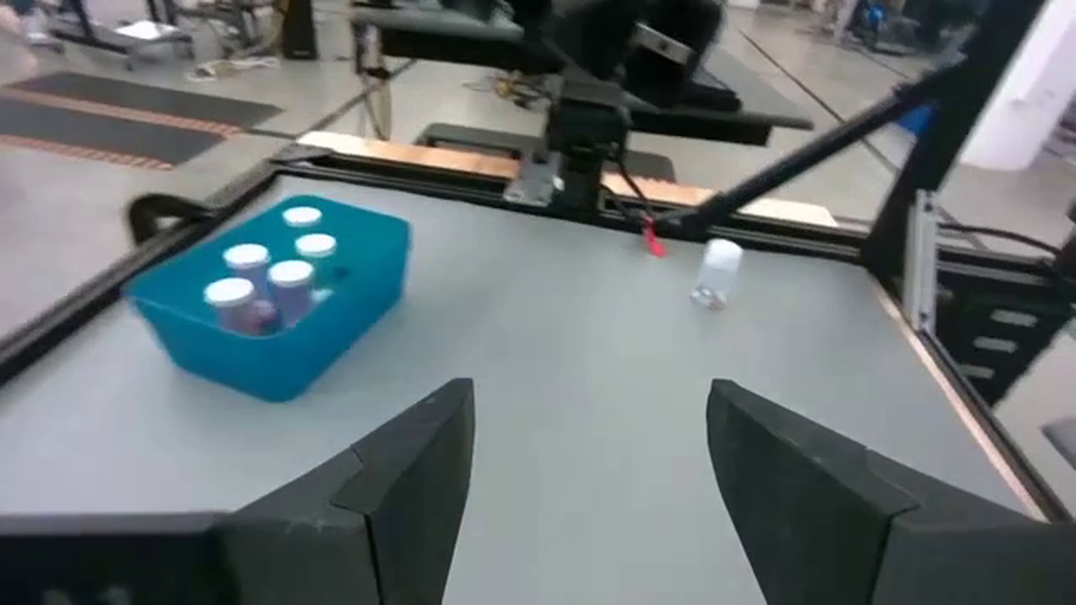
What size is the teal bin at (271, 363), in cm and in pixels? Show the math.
True size ≈ 20.1 cm
Opposite edges: (172, 359), (409, 235)
Size in pixels = √((409 − 172)² + (359 − 235)²) = 267 px
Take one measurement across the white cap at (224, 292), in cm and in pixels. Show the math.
True size ≈ 3.4 cm
Opposite edges: (204, 292), (253, 292)
Size in pixels = 253 − 204 = 49 px
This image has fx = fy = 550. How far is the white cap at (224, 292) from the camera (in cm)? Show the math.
Distance = focal length × true size / size in pixels = 550 × 3.4 / 49 = 38.2 cm
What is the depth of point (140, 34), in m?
3.578
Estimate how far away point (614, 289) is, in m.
0.552
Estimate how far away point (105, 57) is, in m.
3.568
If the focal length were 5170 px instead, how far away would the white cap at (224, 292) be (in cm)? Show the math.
Distance = focal length × true size / size in pixels = 5170 × 3.4 / 49 = 358.7 cm
